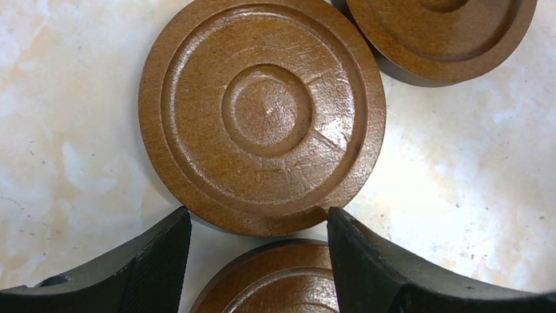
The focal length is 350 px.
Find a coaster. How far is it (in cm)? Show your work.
Location: (261, 99)
Endpoints: (144, 144), (378, 73)
Size in the image = √((378 - 144)² + (144 - 73)²) = 245 px
Physical size ≈ 10.8 cm
Distance = focal length · physical size / size in the image = 350 · 10.8 / 245 = 15.4 cm
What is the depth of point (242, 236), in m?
0.159
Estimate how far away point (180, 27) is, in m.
0.144
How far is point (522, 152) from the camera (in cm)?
18.6
